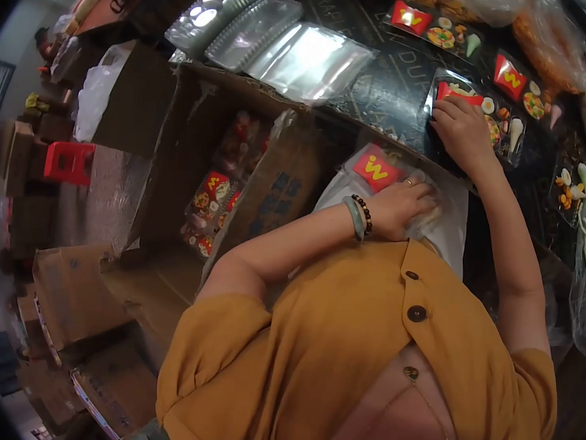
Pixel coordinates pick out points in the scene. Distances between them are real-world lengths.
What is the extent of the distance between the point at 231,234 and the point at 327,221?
0.577 ft

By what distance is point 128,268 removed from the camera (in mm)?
584

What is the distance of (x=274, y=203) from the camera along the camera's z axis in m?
0.477

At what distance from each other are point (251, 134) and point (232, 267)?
0.556m

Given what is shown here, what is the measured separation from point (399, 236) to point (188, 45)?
572mm

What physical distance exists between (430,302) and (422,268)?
0.315 feet

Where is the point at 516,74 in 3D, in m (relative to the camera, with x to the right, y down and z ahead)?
(0.407, -0.279, 0.241)

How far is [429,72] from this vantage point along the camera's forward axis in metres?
0.321

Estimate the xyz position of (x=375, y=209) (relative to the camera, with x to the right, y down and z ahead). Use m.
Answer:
(0.119, -0.015, 0.336)

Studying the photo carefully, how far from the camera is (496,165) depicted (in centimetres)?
23.8

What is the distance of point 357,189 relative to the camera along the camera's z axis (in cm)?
43.3

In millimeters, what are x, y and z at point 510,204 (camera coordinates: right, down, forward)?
(299, -21, 234)

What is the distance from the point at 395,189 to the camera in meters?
0.362

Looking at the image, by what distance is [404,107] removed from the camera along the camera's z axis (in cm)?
33.9

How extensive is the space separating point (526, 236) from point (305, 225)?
327mm

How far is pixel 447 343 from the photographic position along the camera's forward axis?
0.165 metres

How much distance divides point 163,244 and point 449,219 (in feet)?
2.740

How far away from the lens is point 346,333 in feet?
0.615
